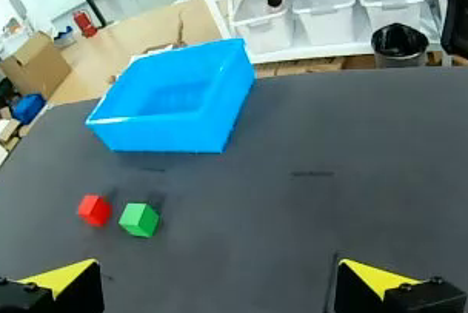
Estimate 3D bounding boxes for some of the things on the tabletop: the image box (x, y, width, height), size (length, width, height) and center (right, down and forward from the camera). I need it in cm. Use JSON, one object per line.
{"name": "green cube", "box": [119, 202, 41, 35], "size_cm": [3.3, 3.0, 2.8], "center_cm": [-10.9, 7.8, 36.8]}

